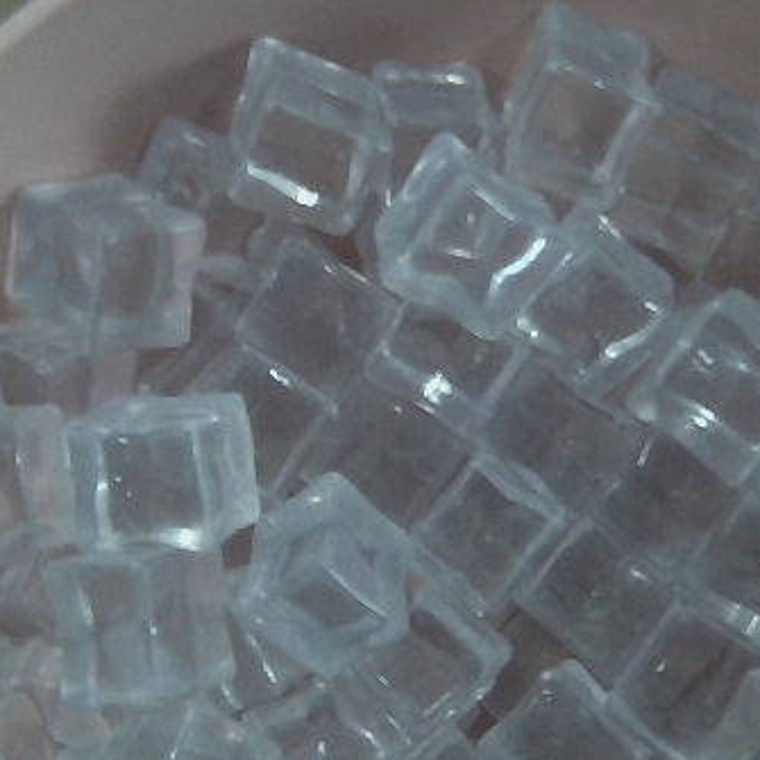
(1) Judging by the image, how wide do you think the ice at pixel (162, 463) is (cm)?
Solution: approximately 2.7 cm
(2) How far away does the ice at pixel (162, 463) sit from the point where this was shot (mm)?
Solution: approximately 157 mm
